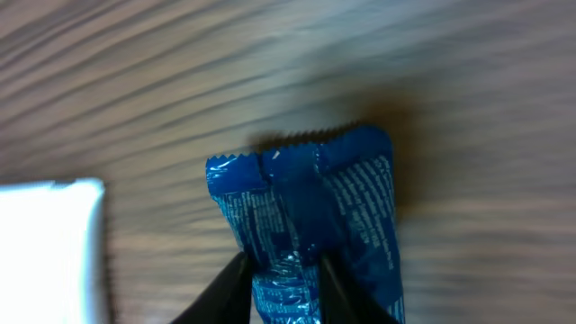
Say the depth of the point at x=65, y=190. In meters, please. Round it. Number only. 0.12
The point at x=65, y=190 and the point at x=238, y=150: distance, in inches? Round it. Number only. 3
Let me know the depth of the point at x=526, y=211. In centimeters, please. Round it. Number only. 10
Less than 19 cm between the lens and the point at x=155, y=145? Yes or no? Yes
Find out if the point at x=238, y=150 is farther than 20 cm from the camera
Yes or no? No
